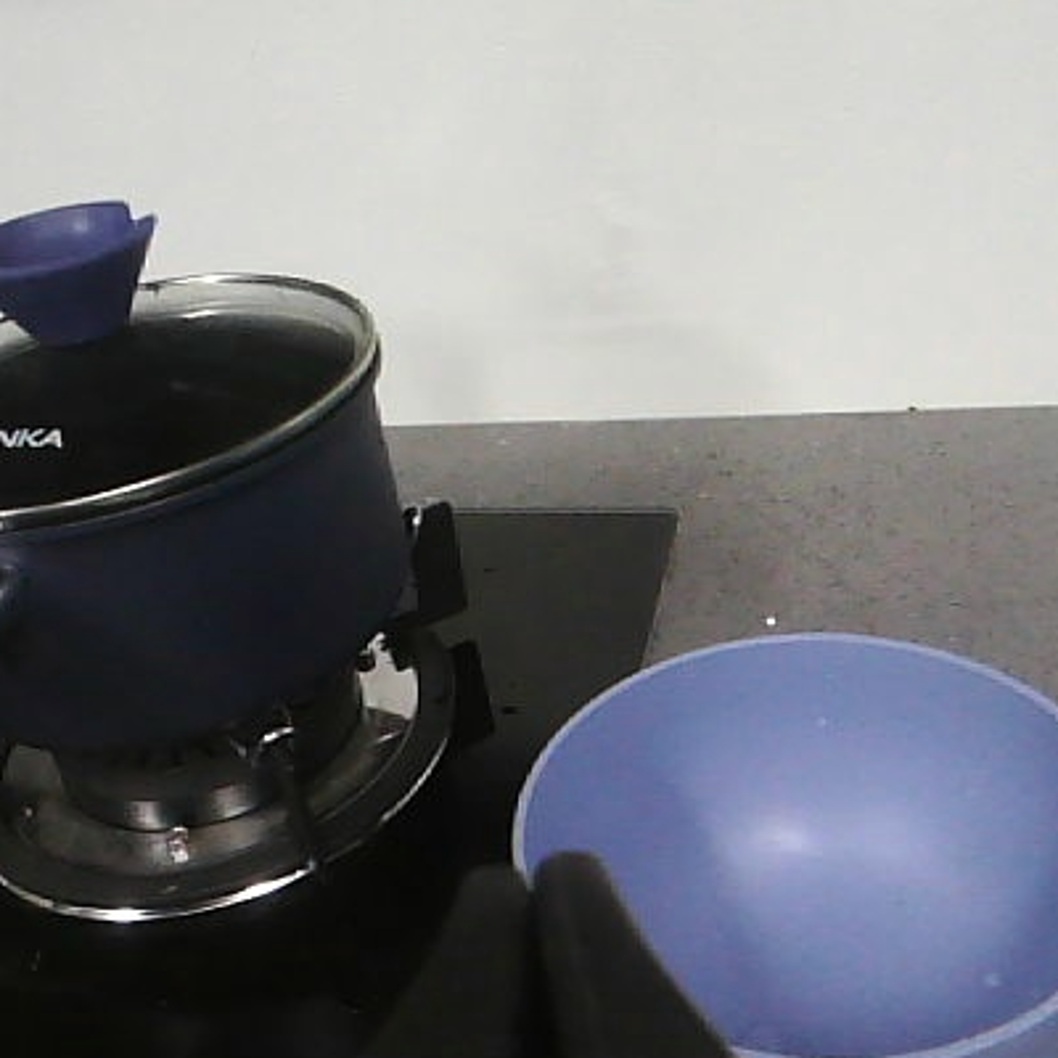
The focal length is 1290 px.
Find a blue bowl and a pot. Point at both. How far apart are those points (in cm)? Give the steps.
Blue bowl: at (876, 855), depth: about 37.4 cm
Pot: at (122, 493), depth: about 34.3 cm
Gap across the image: about 23.1 cm
Depth gap = 37.4 - 34.3 = 3.1 cm
Straight-line distance = sqrt(gap across the image^2 + depth gap^2) = sqrt(23.1^2 + 3.1^2) = 23.3 cm
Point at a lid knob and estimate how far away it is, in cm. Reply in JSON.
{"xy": [59, 268], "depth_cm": 38.3}
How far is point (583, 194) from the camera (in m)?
0.619
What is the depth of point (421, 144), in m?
0.623
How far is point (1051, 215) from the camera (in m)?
0.579
